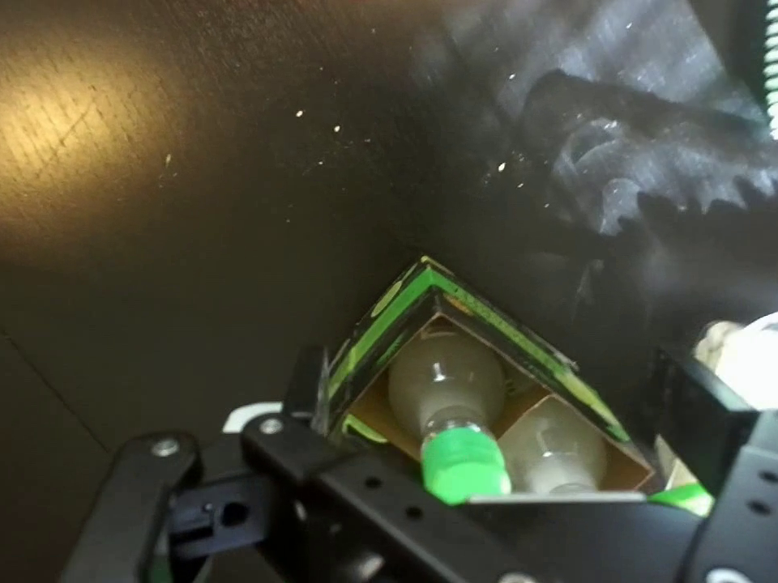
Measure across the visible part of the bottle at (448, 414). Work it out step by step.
True size ≈ 4.1 cm
Edge pixels: (396, 418), (500, 412)
Size in pixels = sqrt((500 - 396)^2 + (418 - 412)^2) = 104 px
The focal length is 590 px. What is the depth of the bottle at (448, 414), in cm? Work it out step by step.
Distance = focal length * true size / size in pixels = 590 * 4.1 / 104 = 23.3 cm
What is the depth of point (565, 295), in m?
0.33
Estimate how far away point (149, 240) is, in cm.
33.3
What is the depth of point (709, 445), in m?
0.13
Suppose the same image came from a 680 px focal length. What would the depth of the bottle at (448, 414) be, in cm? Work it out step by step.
Distance = focal length * true size / size in pixels = 680 * 4.1 / 104 = 26.8 cm
